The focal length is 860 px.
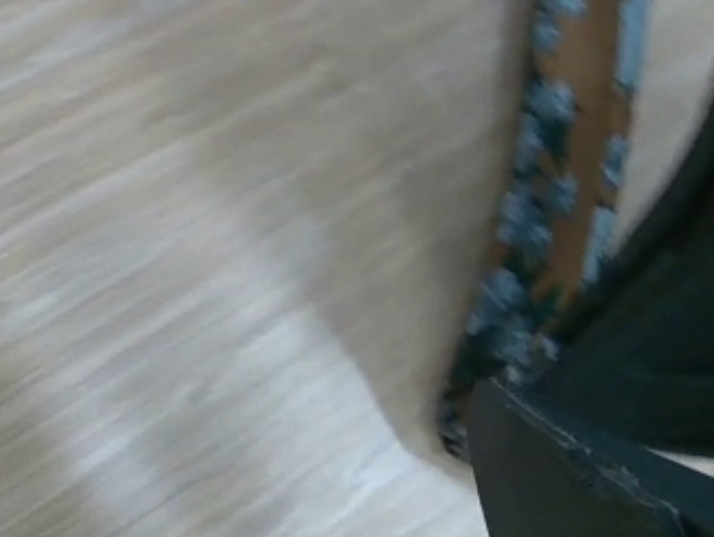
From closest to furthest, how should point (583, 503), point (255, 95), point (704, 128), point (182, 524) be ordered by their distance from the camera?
point (583, 503), point (704, 128), point (182, 524), point (255, 95)

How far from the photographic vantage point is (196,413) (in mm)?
238

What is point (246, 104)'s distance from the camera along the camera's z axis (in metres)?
0.260

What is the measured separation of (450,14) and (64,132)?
0.440 feet

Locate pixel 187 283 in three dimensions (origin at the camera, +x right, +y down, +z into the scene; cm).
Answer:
(-4.9, 0.4, 24.3)

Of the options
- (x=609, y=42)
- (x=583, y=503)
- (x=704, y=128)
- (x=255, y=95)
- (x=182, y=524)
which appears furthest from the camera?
(x=609, y=42)

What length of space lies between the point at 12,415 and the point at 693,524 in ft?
0.593

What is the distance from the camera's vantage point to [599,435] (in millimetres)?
119

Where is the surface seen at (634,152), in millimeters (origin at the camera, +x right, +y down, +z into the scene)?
(93, -40, 311)

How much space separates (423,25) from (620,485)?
0.707 ft

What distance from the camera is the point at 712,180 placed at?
0.199 m

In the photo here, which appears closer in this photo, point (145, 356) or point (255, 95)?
point (145, 356)

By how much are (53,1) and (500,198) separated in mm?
152

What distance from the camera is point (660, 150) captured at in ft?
1.033

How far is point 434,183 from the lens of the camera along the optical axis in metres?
0.280

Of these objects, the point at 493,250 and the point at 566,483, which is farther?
the point at 493,250

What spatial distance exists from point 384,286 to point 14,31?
0.434 feet

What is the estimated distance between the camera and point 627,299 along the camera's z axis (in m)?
0.211

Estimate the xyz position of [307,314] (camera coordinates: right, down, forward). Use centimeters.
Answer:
(-1.5, 1.4, 25.5)

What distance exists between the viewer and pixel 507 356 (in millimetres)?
264

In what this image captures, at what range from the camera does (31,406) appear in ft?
0.725

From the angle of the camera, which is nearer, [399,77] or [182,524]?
[182,524]
